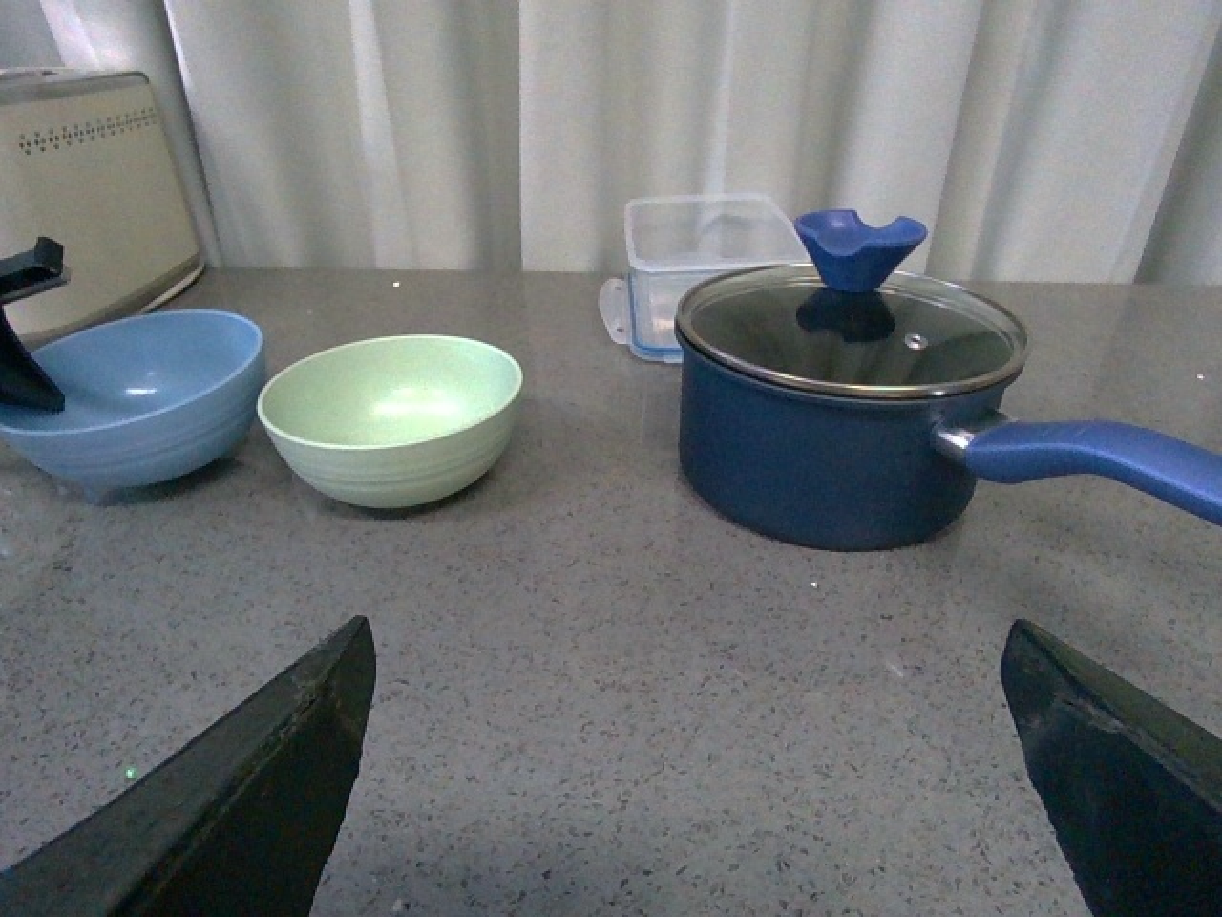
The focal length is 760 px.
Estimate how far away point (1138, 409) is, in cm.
49.6
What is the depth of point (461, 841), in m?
0.236
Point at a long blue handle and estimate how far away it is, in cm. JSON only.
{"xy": [1177, 472], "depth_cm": 24.6}
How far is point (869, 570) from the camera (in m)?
0.351
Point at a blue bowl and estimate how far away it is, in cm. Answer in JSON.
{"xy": [159, 386], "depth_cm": 46.1}
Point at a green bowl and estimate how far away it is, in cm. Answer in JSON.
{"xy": [384, 421], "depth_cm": 44.8}
